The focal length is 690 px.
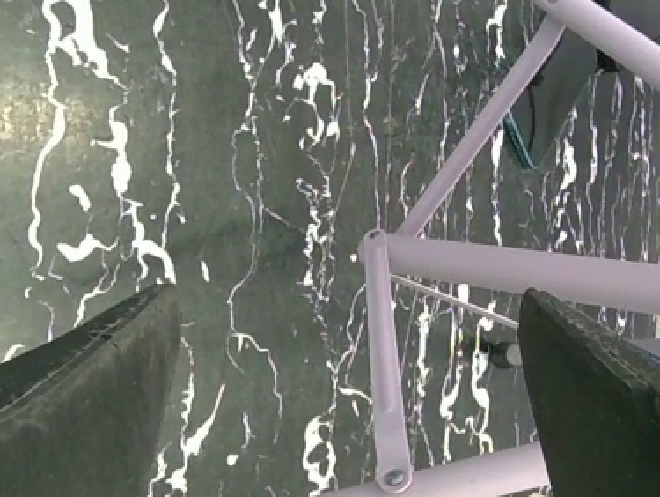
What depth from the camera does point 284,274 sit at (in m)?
0.355

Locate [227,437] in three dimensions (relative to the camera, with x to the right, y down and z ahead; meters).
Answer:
(-0.049, 0.091, 0.338)

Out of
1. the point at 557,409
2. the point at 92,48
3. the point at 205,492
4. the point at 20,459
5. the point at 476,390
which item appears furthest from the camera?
the point at 476,390

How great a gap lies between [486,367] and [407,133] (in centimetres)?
19.8

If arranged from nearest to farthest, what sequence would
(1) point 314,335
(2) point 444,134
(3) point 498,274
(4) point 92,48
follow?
(4) point 92,48
(3) point 498,274
(1) point 314,335
(2) point 444,134

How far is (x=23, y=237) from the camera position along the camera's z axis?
25.7 centimetres

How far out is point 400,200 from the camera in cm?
41.8

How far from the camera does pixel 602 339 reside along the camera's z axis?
11.0 centimetres

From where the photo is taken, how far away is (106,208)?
0.280 m

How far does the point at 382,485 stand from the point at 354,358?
18.0 centimetres

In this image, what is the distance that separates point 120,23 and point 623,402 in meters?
0.248

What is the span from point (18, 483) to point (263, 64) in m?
0.276

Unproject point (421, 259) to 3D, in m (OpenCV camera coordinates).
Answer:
(0.043, 0.005, 0.320)

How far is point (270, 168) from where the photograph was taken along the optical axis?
341 mm

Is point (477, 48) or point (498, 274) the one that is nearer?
point (498, 274)

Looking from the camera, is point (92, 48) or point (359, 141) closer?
point (92, 48)

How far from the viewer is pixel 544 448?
130mm

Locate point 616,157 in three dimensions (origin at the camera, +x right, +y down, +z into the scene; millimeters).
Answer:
(284, -89, 665)

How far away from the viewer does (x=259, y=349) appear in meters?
0.347

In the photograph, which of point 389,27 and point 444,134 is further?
point 444,134

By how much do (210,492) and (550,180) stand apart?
0.372m

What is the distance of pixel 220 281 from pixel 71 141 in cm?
9.5

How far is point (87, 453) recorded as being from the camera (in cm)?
10.0
